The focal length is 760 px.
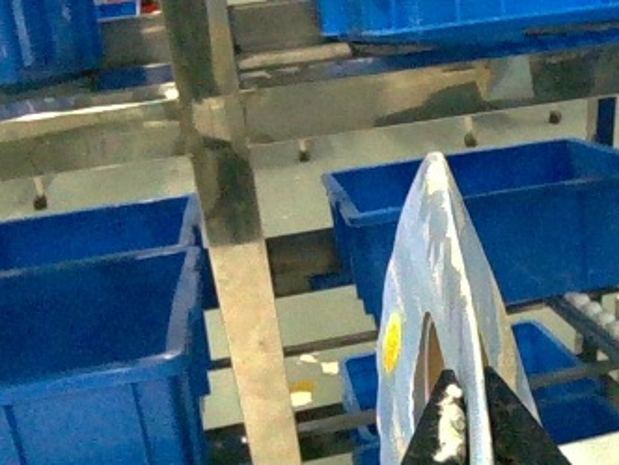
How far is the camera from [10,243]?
1.248 m

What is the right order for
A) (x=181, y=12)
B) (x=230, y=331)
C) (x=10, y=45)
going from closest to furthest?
(x=181, y=12) → (x=230, y=331) → (x=10, y=45)

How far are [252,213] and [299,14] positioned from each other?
0.664 metres

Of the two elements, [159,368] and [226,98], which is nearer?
[226,98]

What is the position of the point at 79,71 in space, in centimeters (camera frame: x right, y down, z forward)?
(-27.0, -19.1, 92.7)

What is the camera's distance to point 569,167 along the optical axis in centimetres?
127.1

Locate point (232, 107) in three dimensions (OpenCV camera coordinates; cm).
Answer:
(-4.6, -7.7, 46.9)

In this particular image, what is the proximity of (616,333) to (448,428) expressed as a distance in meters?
0.938

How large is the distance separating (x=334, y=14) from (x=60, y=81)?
1.096 ft

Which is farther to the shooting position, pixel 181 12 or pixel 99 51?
pixel 99 51

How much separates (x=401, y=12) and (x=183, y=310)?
393 millimetres

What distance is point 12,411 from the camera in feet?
2.077

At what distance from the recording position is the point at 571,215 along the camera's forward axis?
3.345ft

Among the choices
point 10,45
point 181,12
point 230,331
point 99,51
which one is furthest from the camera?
point 99,51

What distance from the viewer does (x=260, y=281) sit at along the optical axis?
522mm

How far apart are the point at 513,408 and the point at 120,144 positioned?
0.428 m

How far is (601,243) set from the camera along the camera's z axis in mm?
1039

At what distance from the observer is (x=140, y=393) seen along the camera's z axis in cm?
64.2

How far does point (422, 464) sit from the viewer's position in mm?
77

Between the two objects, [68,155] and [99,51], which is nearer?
[68,155]

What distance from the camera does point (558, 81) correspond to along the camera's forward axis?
486 mm

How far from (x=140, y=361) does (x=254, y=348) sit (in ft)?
0.454

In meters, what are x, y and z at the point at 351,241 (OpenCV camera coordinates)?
(0.059, 0.012, 1.030)
